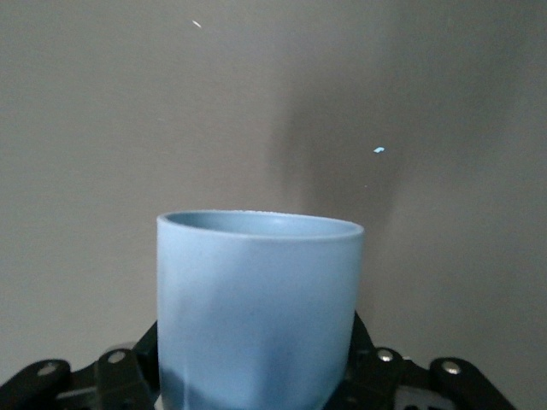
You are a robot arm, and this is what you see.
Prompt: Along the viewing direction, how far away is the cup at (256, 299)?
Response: Roughly 9.7 cm from the viewpoint.

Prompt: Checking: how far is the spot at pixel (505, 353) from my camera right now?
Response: The depth is 27.6 cm.

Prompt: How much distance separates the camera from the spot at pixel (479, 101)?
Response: That's 23.3 cm.

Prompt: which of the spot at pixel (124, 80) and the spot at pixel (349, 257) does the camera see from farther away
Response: The farther one is the spot at pixel (124, 80).

